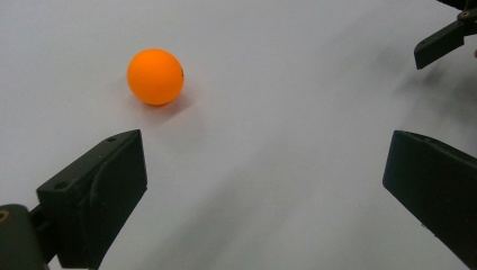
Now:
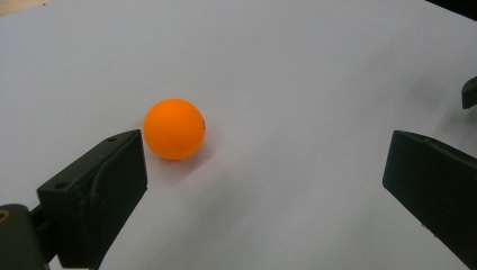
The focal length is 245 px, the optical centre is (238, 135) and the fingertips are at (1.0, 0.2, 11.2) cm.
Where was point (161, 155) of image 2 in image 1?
[144, 101]
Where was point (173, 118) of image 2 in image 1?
[154, 65]
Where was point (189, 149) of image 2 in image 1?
[170, 96]
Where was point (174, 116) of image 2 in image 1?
[155, 63]
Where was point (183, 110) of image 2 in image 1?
[164, 60]
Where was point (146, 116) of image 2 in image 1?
[130, 64]
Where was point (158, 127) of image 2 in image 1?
[140, 75]
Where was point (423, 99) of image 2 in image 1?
[387, 65]
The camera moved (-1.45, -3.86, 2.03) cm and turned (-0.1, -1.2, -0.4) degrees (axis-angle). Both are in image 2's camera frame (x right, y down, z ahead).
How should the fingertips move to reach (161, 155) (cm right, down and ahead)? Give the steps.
Match in image 1: (144, 101)
Lens distortion: small
Corrected for the turn = (144, 101) rotated by (0.1, 1.2, 0.4) degrees = (150, 100)
Shift in y = 100 - 155 = -55 px
Pixels from centre = 100 - 135 = -35 px
Depth = (focal length * move down - pixels from centre * move ahead) / shift = (245 * (-3.86) - (-35) * 2.03) / (-55) = (-945.7 - (-71.05)) / (-55) = -874.65 / (-55) = 15.9 cm
Right of the camera = (x - centre x) * depth / focal length = (161 - 238) * 15.9 / 245 = -5.0 cm
Down from the camera = (y - centre y) * depth / focal length = (155 - 135) * 15.9 / 245 = 1.3 cm
From the fingertips = (right, down, depth) - fingertips = (-5.0, 1.3, 15.9) - (1.0, 0.2, 11.2) = (-6.0, 1.1, 4.7) cm
Between the fingers? no
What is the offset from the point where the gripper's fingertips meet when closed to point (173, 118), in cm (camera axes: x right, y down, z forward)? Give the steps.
Match in image 1: (154, 65)
Lens distortion: small
Corrected for the turn = (154, 65) rotated by (0.1, 1.2, 0.4) degrees = (160, 64)
Shift in y = 64 - 118 = -54 px
Pixels from centre = 64 - 135 = -71 px
Depth = (focal length * move down - pixels from centre * move ahead) / shift = (245 * (-3.86) - (-71) * 2.03) / (-54) = (-945.7 - (-144.13)) / (-54) = -801.57 / (-54) = 14.8 cm
Right of the camera = (x - centre x) * depth / focal length = (173 - 238) * 14.8 / 245 = -3.9 cm
Down from the camera = (y - centre y) * depth / focal length = (118 - 135) * 14.8 / 245 = -1.0 cm
From the fingertips = (right, down, depth) - fingertips = (-3.9, -1.0, 14.8) - (1.0, 0.2, 11.2) = (-4.9, -1.2, 3.6) cm
Between the fingers? no
